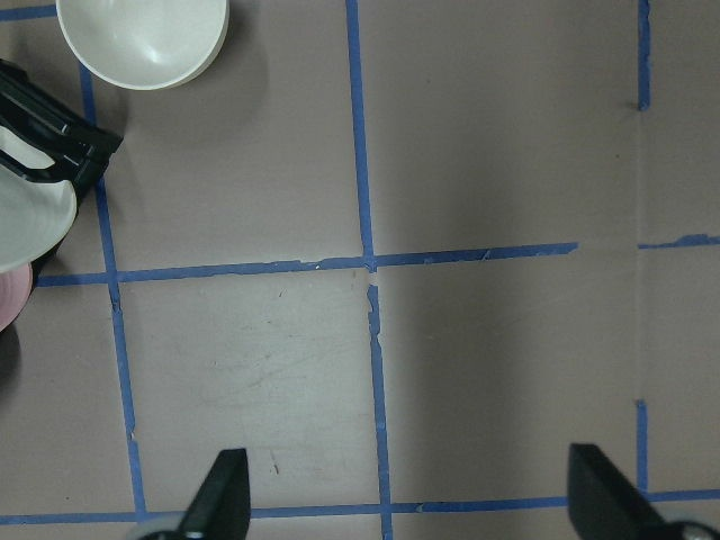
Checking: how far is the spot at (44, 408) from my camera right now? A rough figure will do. Maybe 50 centimeters.
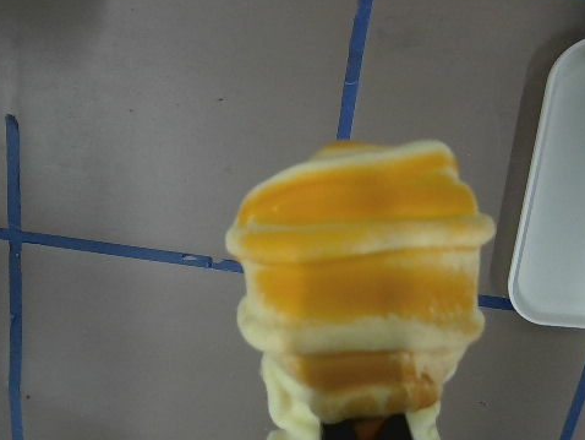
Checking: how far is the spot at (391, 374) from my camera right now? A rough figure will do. Maybe 14 centimeters.
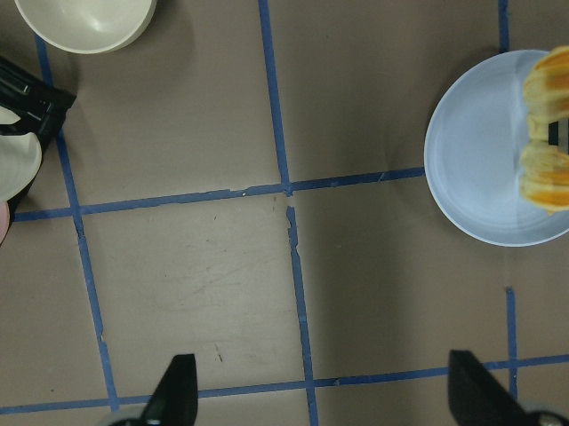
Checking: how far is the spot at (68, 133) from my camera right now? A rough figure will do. Maybe 45 centimeters.
